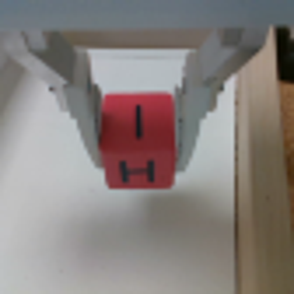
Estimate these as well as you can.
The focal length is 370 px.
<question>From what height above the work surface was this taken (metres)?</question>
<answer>0.212 m</answer>
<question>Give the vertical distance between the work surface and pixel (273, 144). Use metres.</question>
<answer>0.064 m</answer>
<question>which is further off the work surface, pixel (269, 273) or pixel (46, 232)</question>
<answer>Pixel (269, 273)</answer>
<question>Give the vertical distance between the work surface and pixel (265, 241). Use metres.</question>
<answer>0.063 m</answer>
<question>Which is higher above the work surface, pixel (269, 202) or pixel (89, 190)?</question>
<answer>Pixel (269, 202)</answer>
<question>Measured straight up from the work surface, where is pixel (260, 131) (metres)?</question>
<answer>0.064 m</answer>
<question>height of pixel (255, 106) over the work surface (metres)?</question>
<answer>0.064 m</answer>
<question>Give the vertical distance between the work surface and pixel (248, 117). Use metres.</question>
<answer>0.064 m</answer>
